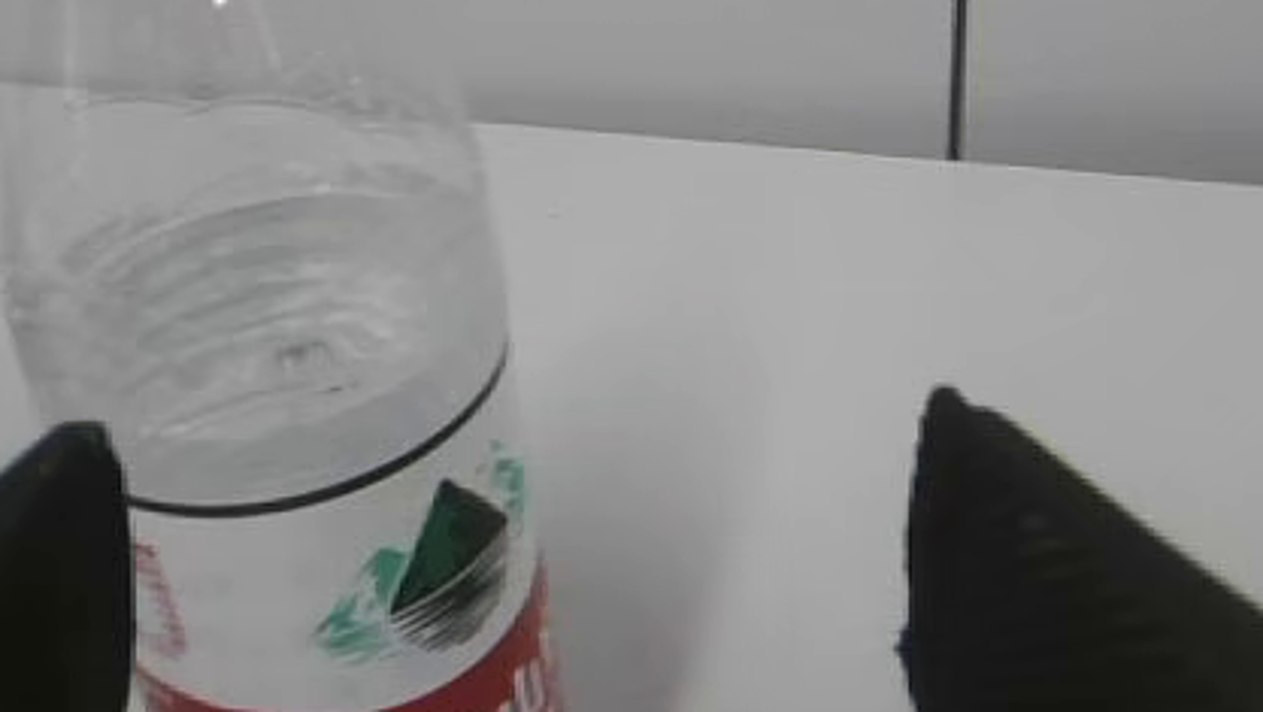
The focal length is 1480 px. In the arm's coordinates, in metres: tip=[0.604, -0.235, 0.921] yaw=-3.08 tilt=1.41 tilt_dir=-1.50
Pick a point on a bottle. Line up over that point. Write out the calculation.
Bottle: at (310, 522)
Spot straight below the gripper: below the image
Gap right in the image ≈ -0.026 m
Gap up in the image ≈ 0.040 m
Image right, in the arm's axes = (cos(yaw), sin(yaw)) = (cos(-3.08), sin(-3.08)) = (-0.998, -0.062)
Image up, in the arm's axes = (-sin(yaw), cos(yaw)) = (0.062, -0.998)
Move = gap right × image right + gap up × image up = -0.026 × (-0.998, -0.062) + 0.040 × (0.062, -0.998) = (0.028, -0.038) m
New position = tip + move = (0.604, -0.235) + (0.028, -0.038) = (0.632, -0.273) m
Distance to move = √(0.028² + (-0.038)²) = 0.047 m
Lined up before moving (within 0.02 m)? 0.047 ≥ 0.02, so no
